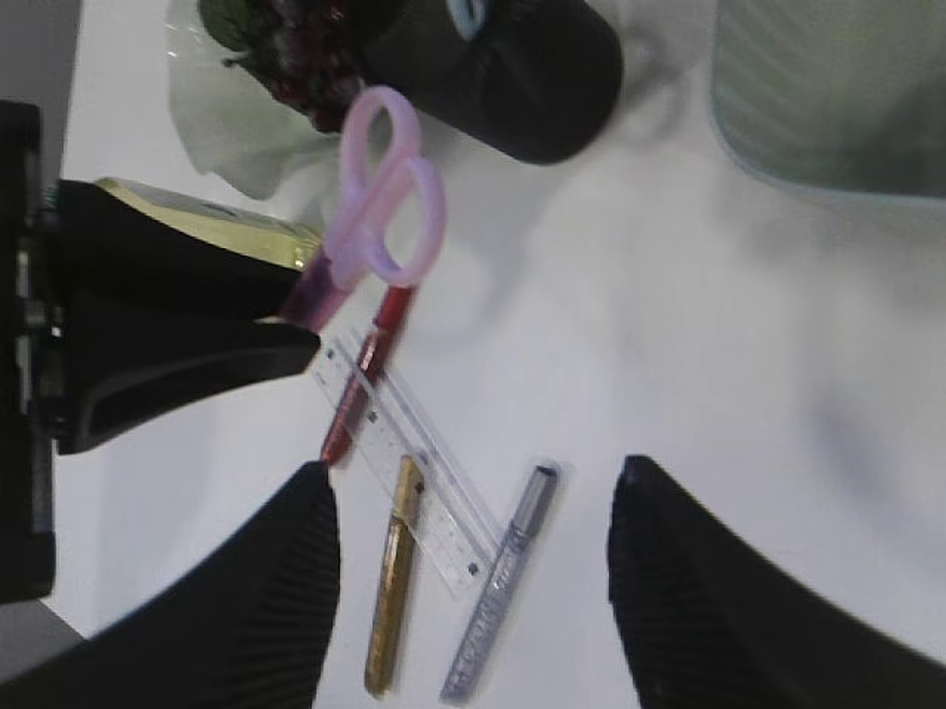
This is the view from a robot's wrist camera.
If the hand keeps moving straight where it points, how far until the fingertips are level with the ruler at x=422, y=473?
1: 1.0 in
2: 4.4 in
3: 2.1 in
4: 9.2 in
4
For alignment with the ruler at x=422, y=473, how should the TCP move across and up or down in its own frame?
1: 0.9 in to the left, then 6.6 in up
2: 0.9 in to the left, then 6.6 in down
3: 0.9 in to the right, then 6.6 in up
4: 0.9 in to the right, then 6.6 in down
2
